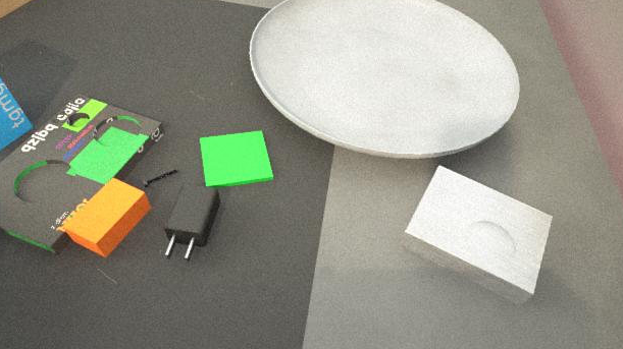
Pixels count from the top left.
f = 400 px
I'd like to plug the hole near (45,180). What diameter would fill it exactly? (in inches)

1.6 inches

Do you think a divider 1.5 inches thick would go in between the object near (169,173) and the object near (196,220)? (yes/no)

no

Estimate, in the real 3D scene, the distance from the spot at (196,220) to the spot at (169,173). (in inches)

2.5 inches

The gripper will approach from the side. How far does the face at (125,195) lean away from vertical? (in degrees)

90°

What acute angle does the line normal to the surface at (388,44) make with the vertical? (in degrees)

0°

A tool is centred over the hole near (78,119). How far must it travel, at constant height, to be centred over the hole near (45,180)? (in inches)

2.5 inches

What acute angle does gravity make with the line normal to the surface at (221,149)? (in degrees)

0°

